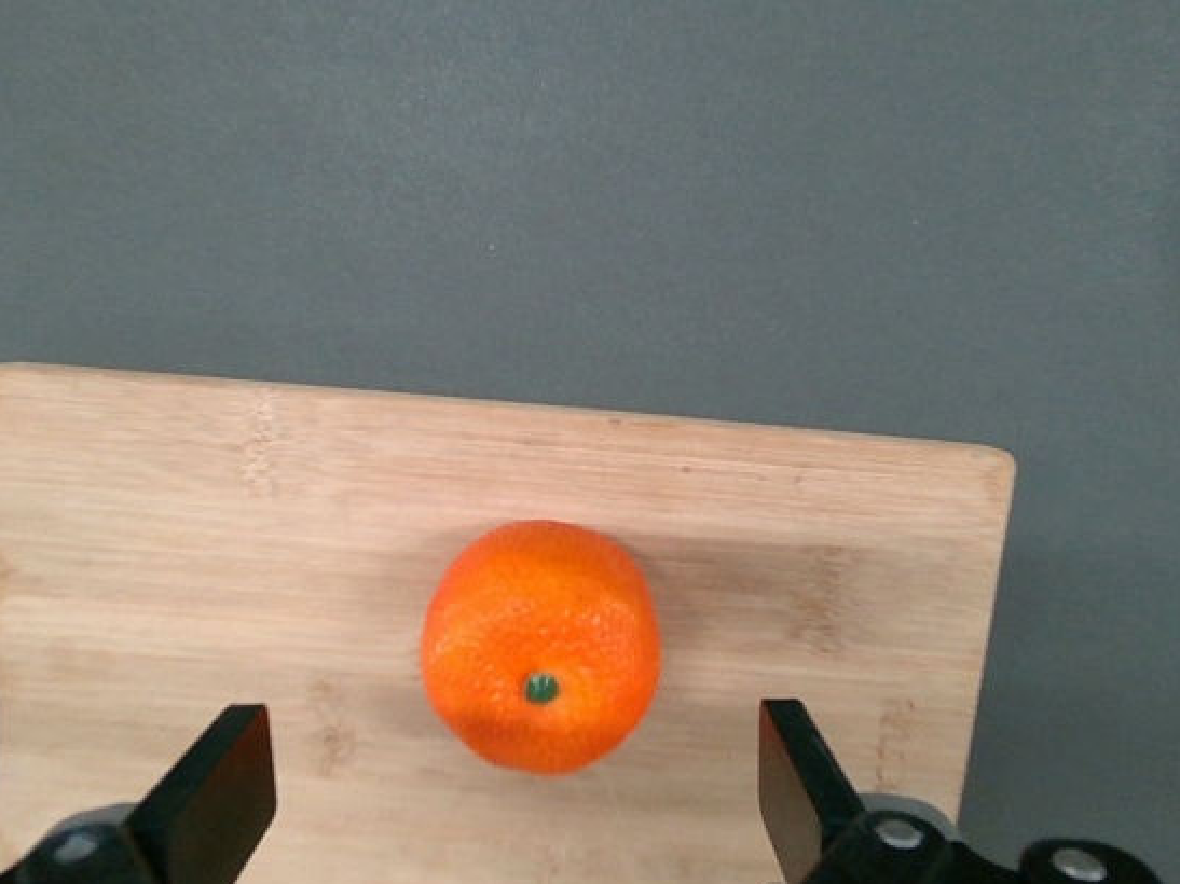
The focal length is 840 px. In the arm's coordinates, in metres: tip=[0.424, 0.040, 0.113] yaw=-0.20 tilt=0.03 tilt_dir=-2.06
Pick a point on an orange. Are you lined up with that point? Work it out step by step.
Orange: pixel (538, 634)
Going straight down, the gripper lands at: (534, 656)
Offset right in the picture ≈ 0.002 m
Offset up in the picture ≈ 0.005 m
Picture right, in the arm's axes = (cos(yaw), sin(yaw)) = (cos(-0.20), sin(-0.20)) = (0.980, -0.199)
Picture up, in the arm's axes = (-sin(yaw), cos(yaw)) = (0.199, 0.980)
Move = offset right · picture right + offset up · picture up = 0.002 · (0.980, -0.199) + 0.005 · (0.199, 0.980) = (0.003, 0.005) m
Goal = tip + move = (0.424, 0.040) + (0.003, 0.005) = (0.427, 0.045) m
Distance to move = √(0.003² + 0.005²) = 0.006 m
Lined up (within 0.02 m)? 0.006 < 0.02, so yes
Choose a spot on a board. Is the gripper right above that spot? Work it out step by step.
Board: pixel (203, 544)
Going straight down, the gripper lands at: (534, 656)
Offset right in the picture ≈ -0.110 m
Offset up in the picture ≈ 0.018 m
Picture right, in the arm's axes = (cos(yaw), sin(yaw)) = (cos(-0.20), sin(-0.20)) = (0.980, -0.199)
Picture up, in the arm's axes = (-sin(yaw), cos(yaw)) = (0.199, 0.980)
Move = offset right · picture right + offset up · picture up = -0.110 · (0.980, -0.199) + 0.018 · (0.199, 0.980) = (-0.104, 0.040) m
Goal = tip + move = (0.424, 0.040) + (-0.104, 0.040) = (0.320, 0.080) m
Distance to move = √((-0.104)² + 0.040²) = 0.111 m
Lined up (within 0.02 m)? 0.111 ≥ 0.02, so no
